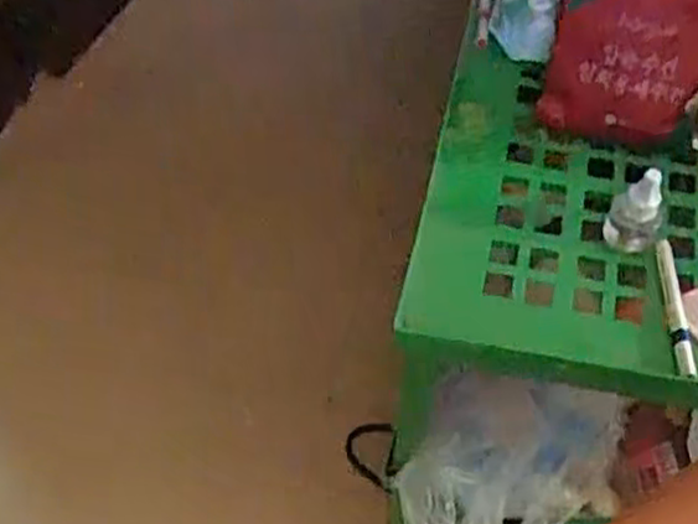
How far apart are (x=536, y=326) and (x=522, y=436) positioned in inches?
8.32

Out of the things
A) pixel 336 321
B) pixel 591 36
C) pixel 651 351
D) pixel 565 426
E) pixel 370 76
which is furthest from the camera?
pixel 336 321

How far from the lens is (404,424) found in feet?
3.051

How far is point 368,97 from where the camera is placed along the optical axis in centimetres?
114.8

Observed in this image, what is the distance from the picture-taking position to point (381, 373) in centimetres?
128.8

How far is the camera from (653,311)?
747 mm

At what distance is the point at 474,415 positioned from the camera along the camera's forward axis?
920 mm

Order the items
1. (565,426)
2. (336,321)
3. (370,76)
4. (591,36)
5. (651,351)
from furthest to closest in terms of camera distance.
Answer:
1. (336,321)
2. (370,76)
3. (565,426)
4. (591,36)
5. (651,351)

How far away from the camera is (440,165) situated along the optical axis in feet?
2.798

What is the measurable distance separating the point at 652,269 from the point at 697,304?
4.7cm

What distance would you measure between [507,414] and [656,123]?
0.319 meters

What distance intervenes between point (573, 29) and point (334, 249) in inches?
21.15

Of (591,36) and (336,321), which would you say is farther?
(336,321)

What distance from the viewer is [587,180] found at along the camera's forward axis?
83.2 cm

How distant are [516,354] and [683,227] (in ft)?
0.672

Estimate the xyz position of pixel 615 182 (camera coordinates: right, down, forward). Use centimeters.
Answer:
(24.6, -7.3, 83.6)

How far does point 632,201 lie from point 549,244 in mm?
82

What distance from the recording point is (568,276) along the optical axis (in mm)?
765

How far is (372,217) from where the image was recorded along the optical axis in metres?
1.282

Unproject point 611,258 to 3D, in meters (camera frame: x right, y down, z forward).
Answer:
(0.225, -0.003, 0.774)

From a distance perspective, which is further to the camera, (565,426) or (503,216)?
(565,426)

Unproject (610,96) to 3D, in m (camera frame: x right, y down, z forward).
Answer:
(0.233, -0.148, 0.810)

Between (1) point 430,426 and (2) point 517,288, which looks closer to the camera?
(2) point 517,288
